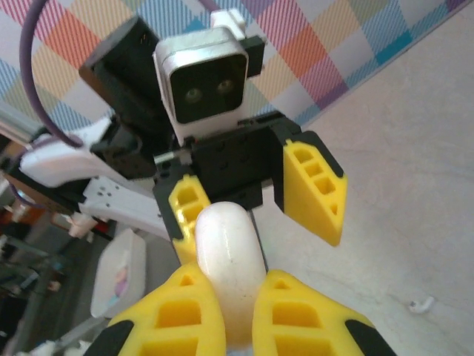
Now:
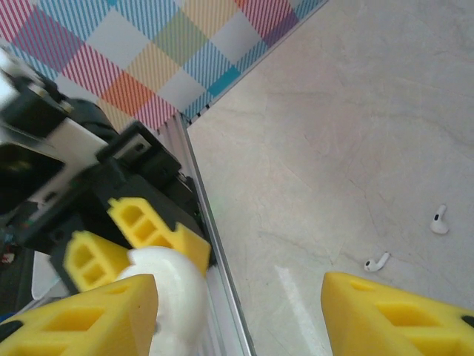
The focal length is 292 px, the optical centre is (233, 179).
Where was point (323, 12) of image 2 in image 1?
[371, 84]
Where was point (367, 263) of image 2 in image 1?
[412, 305]
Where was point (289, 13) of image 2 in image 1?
[340, 83]
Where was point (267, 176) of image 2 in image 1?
hidden
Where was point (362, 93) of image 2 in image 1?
[407, 153]
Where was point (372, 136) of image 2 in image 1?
[416, 191]
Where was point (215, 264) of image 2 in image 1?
hidden
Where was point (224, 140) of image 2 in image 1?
hidden
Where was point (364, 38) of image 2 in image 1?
[409, 106]
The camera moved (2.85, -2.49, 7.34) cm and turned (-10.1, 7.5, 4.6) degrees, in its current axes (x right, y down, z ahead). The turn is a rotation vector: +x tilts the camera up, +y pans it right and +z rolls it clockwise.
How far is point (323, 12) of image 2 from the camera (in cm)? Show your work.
In image 1: (371, 84)
Lens distortion: small
With the camera's turn undone = (371, 84) rotated by (10.1, -7.5, -4.6) degrees = (325, 20)
Disparity in y = 20 − 12 = 8 px, too small to triangulate
Depth by eye ≈ 55.0 cm
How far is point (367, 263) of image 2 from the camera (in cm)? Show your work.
In image 1: (412, 305)
Lens distortion: small
With the camera's turn undone = (412, 305) rotated by (10.1, -7.5, -4.6) degrees = (362, 230)
Disparity in y = 230 − 263 = -33 px
Pixels from centre = 230 − 179 = 51 px
Depth = (focal length × move down − pixels from centre × move ahead) ÷ disparity = (292 × (-2.49) − 51 × 7.34) ÷ (-33) = (-727.08 − 374.34) ÷ (-33) = -1101.42 ÷ (-33) = 33.4 cm
